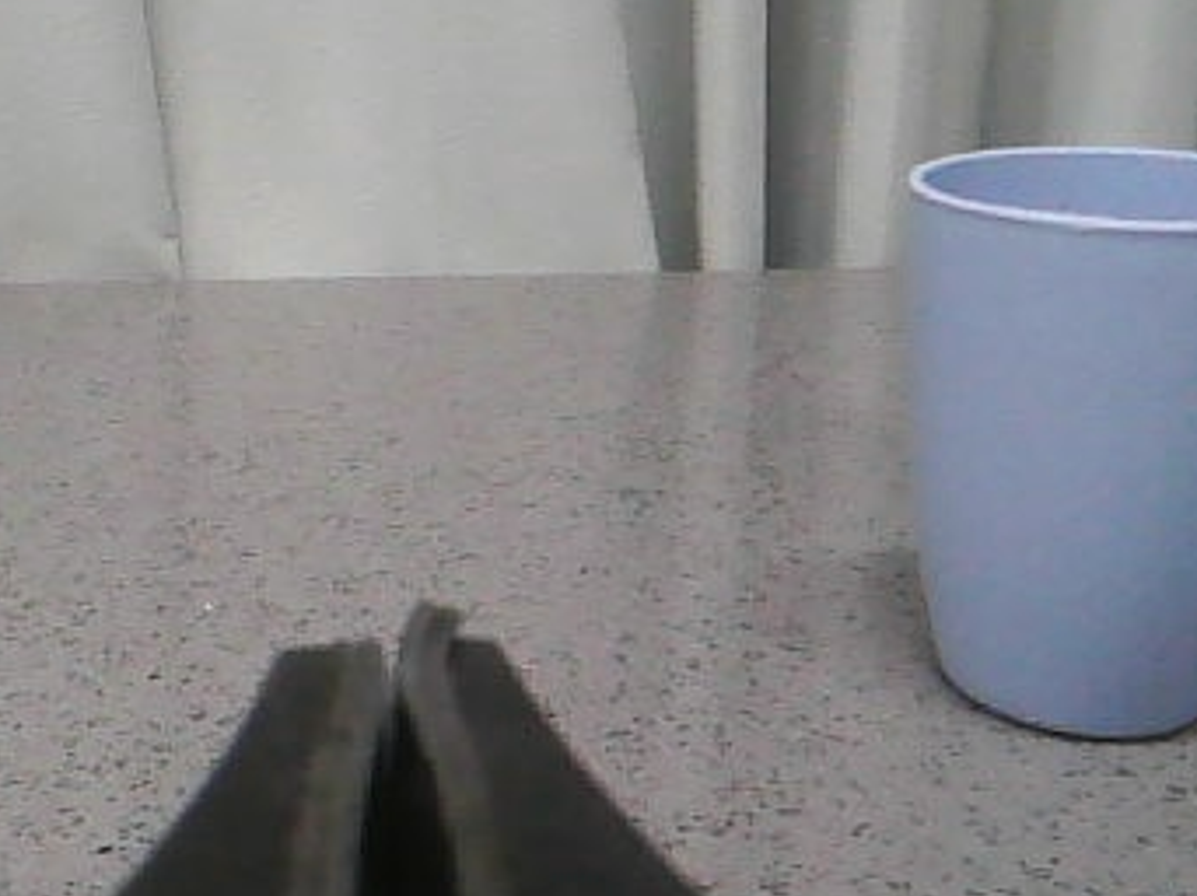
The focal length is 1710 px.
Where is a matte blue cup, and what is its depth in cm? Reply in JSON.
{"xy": [1118, 302], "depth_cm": 29.7}
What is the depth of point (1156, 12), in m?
0.67
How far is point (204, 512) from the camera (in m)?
0.45
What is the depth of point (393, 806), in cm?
11.0
